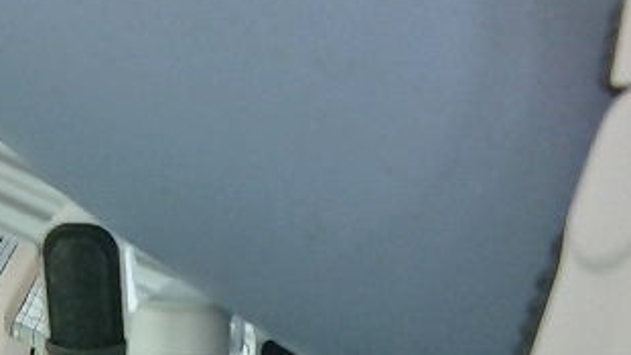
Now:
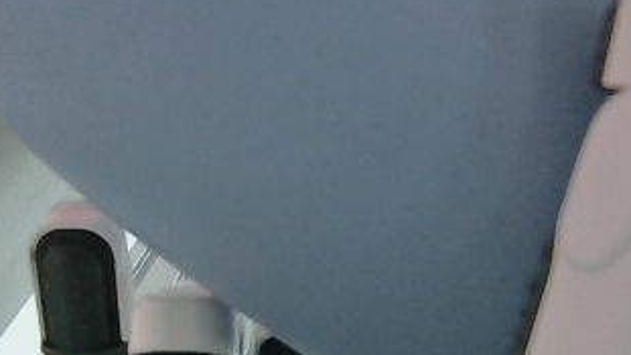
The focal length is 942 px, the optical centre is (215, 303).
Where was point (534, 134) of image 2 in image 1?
moved
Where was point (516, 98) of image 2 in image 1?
moved
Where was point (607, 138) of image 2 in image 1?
moved
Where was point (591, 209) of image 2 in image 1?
moved
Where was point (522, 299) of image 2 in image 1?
moved
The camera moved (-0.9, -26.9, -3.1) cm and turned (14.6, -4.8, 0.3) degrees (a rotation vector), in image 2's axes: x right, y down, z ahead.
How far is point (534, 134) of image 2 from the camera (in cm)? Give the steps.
Same point in image 1: it moved, so can't triangulate
Estimated depth: about 9.8 cm
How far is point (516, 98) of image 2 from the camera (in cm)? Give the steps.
Same point in image 1: it moved, so can't triangulate
Estimated depth: about 9.8 cm
